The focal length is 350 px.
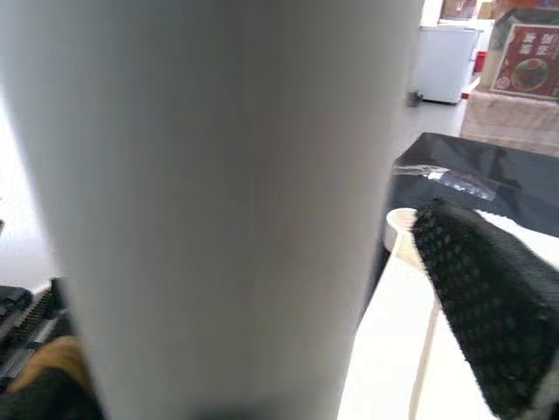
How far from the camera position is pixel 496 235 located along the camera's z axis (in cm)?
7.5

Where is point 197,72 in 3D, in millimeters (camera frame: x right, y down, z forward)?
(-9, -16, 40)

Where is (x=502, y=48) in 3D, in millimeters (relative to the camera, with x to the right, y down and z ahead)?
(613, -451, 946)

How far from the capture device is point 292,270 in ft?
0.162

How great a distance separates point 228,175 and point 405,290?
289 millimetres

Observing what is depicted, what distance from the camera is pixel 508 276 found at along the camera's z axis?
6.4 cm

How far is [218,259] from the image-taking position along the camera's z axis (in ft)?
0.155

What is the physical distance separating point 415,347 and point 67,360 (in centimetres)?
24.5

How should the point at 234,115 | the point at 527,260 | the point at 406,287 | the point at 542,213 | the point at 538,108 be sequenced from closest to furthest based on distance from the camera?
the point at 234,115
the point at 527,260
the point at 406,287
the point at 542,213
the point at 538,108

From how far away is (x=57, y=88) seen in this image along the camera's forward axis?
0.043 meters

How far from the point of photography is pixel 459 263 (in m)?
0.075

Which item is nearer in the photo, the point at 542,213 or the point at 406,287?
the point at 406,287

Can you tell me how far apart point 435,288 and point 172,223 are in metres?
0.066

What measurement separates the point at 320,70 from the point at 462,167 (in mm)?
622

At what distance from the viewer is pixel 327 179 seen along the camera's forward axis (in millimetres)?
47

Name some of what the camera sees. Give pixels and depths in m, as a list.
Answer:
- leg [218, 193]: 0.046 m

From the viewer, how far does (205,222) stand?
4.6 centimetres

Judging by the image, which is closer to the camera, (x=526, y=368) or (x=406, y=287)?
(x=526, y=368)
